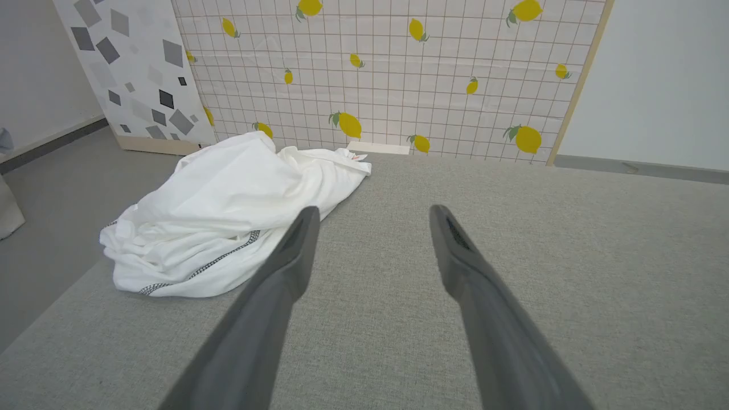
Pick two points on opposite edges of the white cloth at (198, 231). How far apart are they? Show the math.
Actual size: about 20.7 cm
Edge pixels: (126, 290), (299, 151)
Apparent size = sqrt((299 - 126)^2 + (290 - 151)^2) = 222 px
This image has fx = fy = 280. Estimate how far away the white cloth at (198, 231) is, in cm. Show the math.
Distance = focal length * actual size / apparent size = 280 * 20.7 / 222 = 26.1 cm
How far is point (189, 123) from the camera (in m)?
1.11
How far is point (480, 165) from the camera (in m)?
0.44
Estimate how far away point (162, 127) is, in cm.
115.0
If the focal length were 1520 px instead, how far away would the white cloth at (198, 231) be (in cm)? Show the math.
Distance = focal length * actual size / apparent size = 1520 * 20.7 / 222 = 141.7 cm
